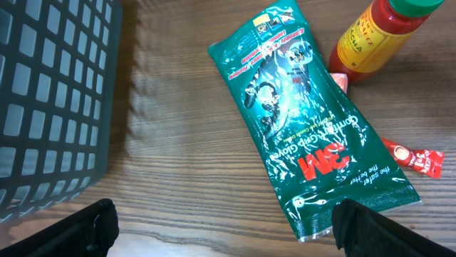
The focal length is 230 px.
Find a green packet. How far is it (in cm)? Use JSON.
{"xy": [330, 163], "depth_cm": 27.2}
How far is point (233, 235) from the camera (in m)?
0.316
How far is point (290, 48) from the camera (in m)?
0.296
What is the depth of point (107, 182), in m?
0.351
